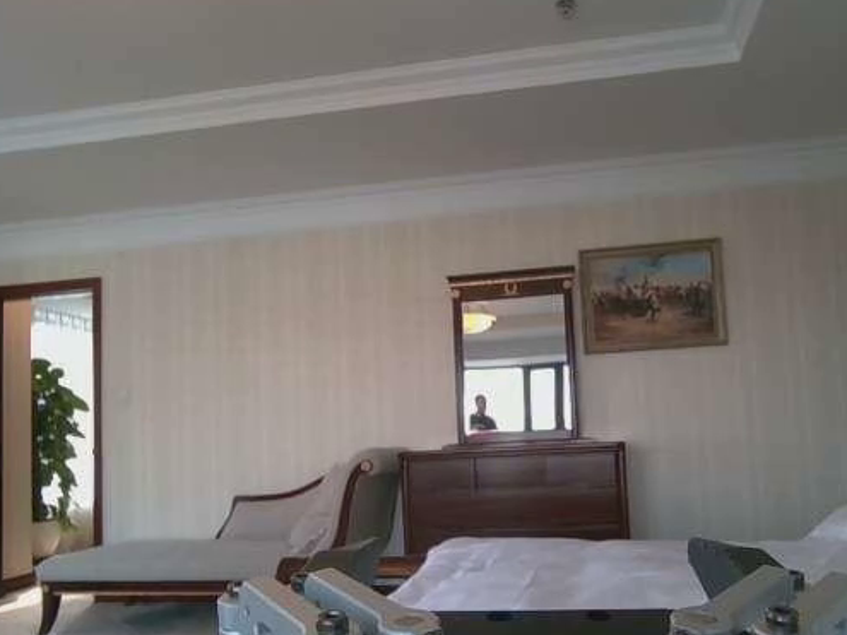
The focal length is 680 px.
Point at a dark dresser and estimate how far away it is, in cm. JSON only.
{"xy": [558, 486], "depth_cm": 331.9}
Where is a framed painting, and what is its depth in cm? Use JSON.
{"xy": [654, 295], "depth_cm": 375.0}
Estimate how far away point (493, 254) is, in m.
3.906
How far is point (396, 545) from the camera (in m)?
3.729
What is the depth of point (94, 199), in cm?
394.9
